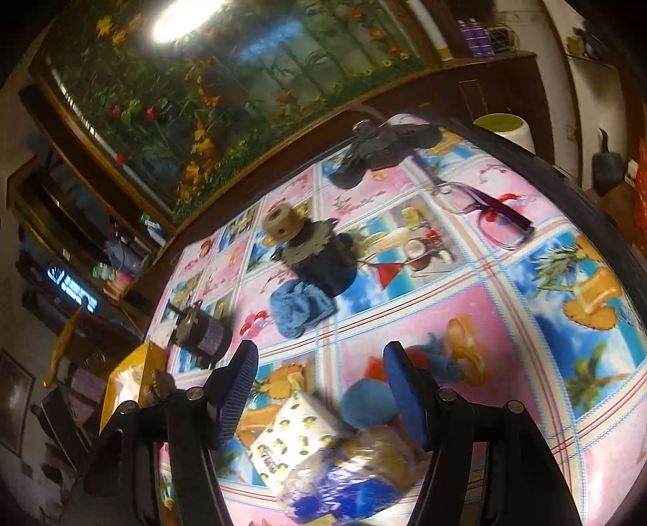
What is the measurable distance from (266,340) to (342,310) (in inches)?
3.72

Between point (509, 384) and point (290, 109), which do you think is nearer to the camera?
point (509, 384)

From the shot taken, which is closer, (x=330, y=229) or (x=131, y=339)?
(x=330, y=229)

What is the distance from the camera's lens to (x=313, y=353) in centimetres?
21.8

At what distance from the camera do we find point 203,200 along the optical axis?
4.290 feet

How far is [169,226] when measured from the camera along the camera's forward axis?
4.562 ft

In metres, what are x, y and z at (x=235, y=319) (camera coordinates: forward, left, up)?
(0.322, 0.115, -0.056)

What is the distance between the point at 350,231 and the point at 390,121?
12.95 inches

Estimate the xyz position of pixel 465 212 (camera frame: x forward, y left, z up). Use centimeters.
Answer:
(20.7, -14.3, 6.5)

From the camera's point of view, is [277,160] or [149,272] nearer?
[277,160]

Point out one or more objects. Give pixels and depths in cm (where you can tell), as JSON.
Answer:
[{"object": "clear bag", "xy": [355, 481]}, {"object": "lemon-print tissue pack", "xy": [299, 436], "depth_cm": 14.3}, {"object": "yellow box", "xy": [133, 380], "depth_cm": 31.2}]

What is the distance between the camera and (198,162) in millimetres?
1156

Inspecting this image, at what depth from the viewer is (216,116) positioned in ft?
3.281

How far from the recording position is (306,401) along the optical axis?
0.530ft

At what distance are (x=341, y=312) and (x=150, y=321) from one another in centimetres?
56.4

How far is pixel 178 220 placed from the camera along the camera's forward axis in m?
1.405

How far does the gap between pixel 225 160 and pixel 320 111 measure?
23.06 inches

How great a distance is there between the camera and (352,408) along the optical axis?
140 millimetres
